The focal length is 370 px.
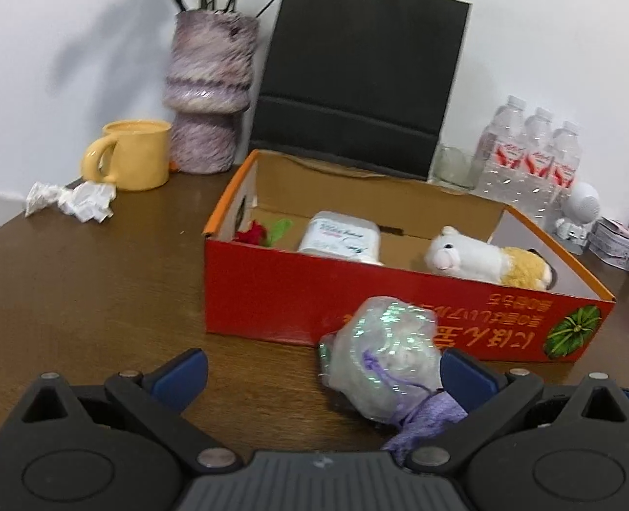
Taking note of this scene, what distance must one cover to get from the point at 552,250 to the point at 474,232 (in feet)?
0.41

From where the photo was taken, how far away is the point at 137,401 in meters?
0.08

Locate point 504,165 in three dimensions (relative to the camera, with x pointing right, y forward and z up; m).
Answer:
(0.314, 0.536, 0.152)

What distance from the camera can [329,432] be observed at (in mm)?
184

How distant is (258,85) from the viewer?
1.767ft

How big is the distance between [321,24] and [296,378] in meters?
0.43

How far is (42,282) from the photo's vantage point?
0.24m

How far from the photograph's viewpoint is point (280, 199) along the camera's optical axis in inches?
16.71

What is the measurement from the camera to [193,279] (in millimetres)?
286

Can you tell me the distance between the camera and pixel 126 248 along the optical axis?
0.31 m

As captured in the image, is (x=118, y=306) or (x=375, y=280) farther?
(x=118, y=306)

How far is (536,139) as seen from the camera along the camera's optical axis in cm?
52.1

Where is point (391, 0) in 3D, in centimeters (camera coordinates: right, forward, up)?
(10.1, 40.0, 34.6)

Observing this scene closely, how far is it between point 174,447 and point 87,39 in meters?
0.76

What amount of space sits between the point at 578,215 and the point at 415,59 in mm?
426

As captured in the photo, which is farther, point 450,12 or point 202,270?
point 450,12

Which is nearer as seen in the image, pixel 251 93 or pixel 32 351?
pixel 32 351
